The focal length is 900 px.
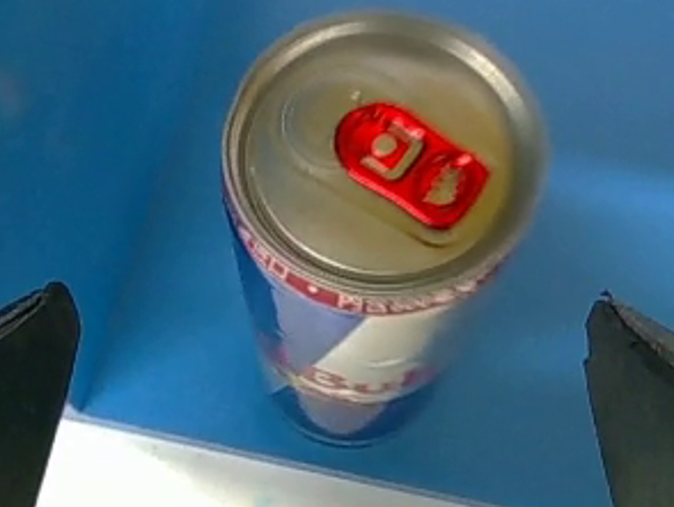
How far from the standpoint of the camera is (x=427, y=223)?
137mm

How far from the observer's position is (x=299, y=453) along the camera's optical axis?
0.255m

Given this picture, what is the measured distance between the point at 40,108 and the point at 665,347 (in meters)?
0.128

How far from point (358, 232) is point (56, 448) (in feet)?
0.534

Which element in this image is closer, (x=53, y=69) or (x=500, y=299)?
(x=53, y=69)

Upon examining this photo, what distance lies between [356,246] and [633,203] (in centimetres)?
17.8

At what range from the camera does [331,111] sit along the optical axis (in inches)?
5.62

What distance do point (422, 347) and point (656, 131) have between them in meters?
0.174

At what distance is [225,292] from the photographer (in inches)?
10.67

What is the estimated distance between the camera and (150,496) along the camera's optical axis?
0.849 ft

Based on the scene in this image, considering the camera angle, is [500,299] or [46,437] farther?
[500,299]

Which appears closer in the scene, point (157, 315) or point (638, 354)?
point (638, 354)

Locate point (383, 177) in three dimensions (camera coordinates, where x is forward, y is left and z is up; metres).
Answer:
(0.139, -0.007, 0.012)

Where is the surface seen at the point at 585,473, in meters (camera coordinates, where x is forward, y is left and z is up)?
(0.256, -0.071, -0.062)

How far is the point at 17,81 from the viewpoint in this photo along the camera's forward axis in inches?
6.60

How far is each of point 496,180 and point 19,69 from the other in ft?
0.301

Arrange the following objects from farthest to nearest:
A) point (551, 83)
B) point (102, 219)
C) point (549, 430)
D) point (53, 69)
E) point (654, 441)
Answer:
point (551, 83), point (549, 430), point (102, 219), point (53, 69), point (654, 441)

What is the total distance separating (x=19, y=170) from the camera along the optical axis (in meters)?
0.178

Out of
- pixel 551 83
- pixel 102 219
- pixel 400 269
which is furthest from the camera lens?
pixel 551 83

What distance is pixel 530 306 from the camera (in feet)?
0.896

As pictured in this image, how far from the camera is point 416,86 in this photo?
0.146 m

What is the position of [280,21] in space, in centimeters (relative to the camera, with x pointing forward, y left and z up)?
(30.7, 1.9, 8.0)

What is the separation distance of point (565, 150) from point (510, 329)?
0.065 metres
